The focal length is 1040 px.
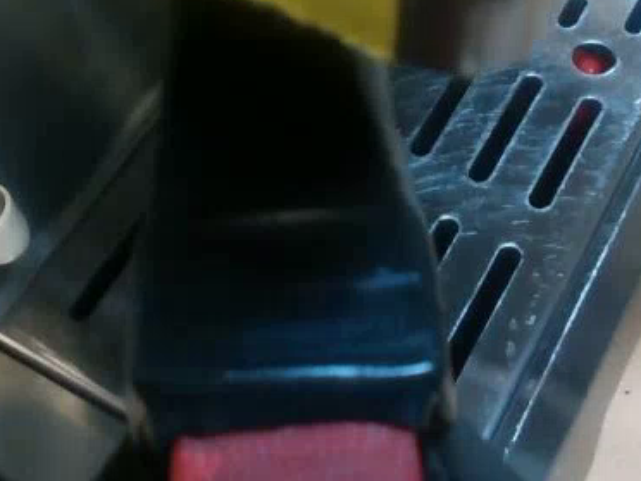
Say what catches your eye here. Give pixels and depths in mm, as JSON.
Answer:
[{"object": "slotted drip tray", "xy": [574, 137], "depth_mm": 267}]

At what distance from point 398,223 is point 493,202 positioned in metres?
0.17

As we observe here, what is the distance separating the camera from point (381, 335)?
86mm

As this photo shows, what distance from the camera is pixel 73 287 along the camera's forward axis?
0.24 m

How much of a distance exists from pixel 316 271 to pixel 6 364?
16.6 centimetres

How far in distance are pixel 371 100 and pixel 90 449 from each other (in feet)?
0.49

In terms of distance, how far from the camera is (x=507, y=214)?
0.26 m

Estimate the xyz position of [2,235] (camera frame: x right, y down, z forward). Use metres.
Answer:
(-0.067, -0.001, 0.217)

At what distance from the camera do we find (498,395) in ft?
0.76

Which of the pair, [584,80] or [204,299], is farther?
[584,80]

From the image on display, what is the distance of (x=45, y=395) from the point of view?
9.15 inches

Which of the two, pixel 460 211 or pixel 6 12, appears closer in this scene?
pixel 6 12

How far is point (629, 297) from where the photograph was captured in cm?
25.1

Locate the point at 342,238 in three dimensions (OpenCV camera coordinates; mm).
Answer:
(2, 0, 91)

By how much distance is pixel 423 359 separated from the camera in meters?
0.09

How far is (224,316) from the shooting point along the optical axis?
0.09m

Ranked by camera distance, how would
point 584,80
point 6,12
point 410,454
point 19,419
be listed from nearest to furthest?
1. point 410,454
2. point 6,12
3. point 19,419
4. point 584,80
